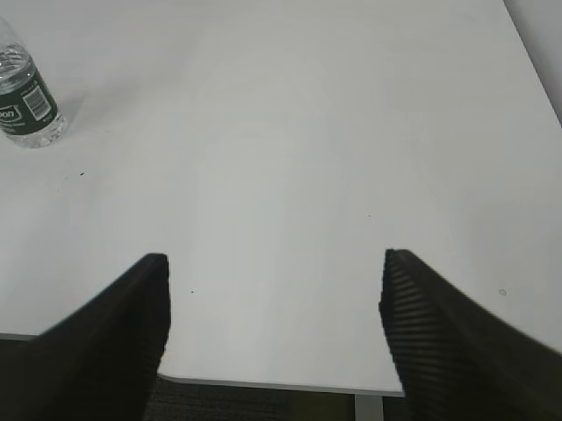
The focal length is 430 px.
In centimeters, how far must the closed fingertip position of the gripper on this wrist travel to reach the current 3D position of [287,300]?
24.9

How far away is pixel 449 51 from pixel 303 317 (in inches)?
16.30

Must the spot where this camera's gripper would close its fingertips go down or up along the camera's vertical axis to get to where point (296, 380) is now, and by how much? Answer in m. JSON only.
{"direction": "down", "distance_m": 0.114}

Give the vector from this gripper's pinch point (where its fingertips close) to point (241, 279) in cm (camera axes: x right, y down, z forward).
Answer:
(-3.5, 4.8, 25.2)

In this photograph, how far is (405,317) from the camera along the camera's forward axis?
104mm

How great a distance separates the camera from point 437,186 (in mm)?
437

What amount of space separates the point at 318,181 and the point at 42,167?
28.2 cm

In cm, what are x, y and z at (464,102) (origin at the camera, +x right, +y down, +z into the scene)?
(21.4, -10.9, 51.1)

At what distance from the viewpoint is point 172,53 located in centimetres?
56.0

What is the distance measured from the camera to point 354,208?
1.375 ft

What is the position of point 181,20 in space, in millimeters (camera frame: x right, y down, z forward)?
(-142, -243, 604)

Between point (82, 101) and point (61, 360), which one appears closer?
point (61, 360)

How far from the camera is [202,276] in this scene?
0.37 metres

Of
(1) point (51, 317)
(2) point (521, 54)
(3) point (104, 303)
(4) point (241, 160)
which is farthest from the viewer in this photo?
(2) point (521, 54)

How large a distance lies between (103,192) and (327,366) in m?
0.27

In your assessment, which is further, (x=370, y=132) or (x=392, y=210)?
(x=370, y=132)

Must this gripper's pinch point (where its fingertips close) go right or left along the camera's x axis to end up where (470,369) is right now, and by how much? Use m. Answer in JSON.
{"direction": "right", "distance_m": 0.032}

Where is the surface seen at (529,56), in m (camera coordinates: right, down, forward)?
(0.344, -0.193, 0.605)

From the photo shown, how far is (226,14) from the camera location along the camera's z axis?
2.017 ft

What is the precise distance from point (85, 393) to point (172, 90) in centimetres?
48.4

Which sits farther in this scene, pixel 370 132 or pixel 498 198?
pixel 370 132

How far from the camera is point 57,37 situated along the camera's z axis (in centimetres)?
57.7

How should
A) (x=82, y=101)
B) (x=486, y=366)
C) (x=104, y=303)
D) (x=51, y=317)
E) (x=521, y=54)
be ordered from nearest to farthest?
(x=486, y=366)
(x=104, y=303)
(x=51, y=317)
(x=82, y=101)
(x=521, y=54)

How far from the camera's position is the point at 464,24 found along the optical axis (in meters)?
0.61

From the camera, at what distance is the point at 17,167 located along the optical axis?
17.46 inches

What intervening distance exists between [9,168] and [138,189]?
13.7 cm

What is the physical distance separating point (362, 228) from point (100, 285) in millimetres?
237
